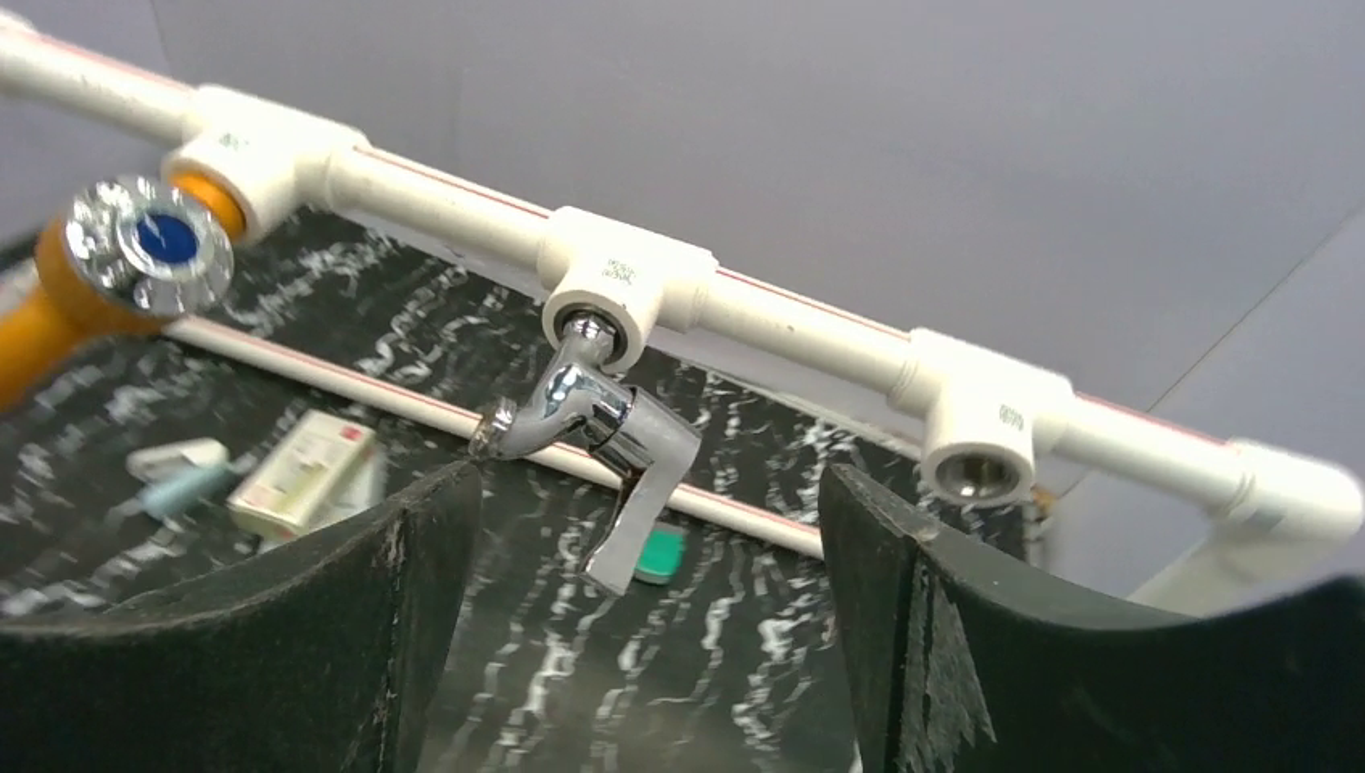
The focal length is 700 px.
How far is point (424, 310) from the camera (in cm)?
78.4
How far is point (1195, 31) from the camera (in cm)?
51.3
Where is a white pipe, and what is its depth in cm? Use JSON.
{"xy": [338, 379], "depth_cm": 65.7}
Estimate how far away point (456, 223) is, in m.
0.268
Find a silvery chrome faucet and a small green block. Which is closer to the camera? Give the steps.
Silvery chrome faucet: pixel (641, 438), depth ≈ 22.3 cm
Small green block: pixel (660, 559), depth ≈ 60.5 cm
Depths: 22.3 < 60.5
Answer: silvery chrome faucet
